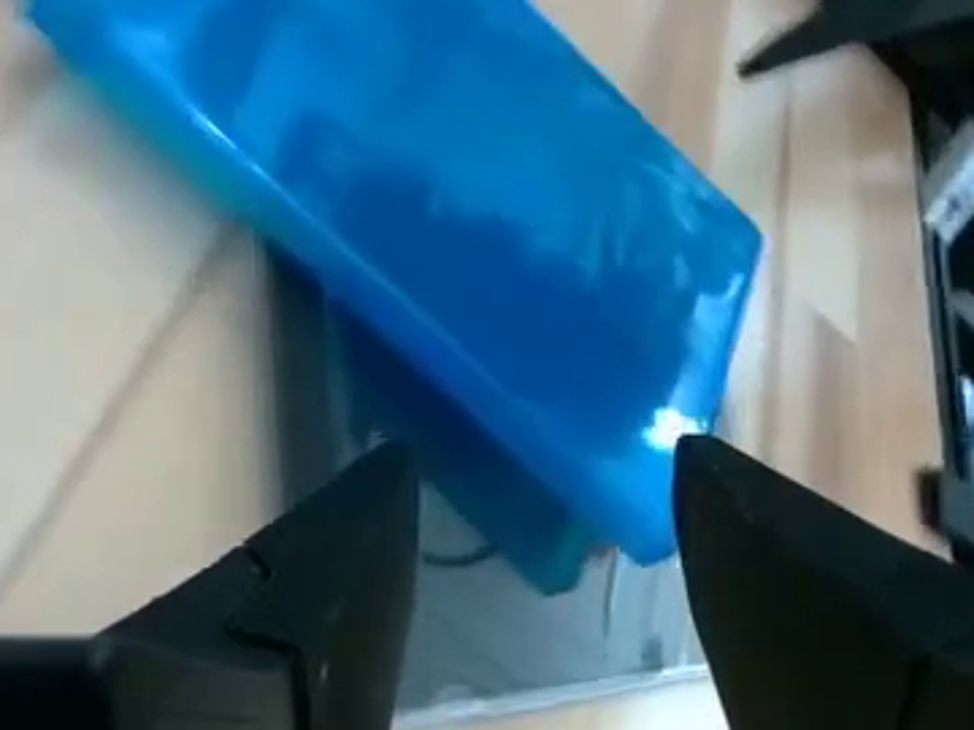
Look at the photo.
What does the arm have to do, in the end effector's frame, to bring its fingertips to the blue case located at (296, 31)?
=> Left: 5.0 centimetres, then up: 5.1 centimetres, then forward: 10.6 centimetres
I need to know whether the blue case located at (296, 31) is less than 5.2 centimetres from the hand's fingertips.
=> No
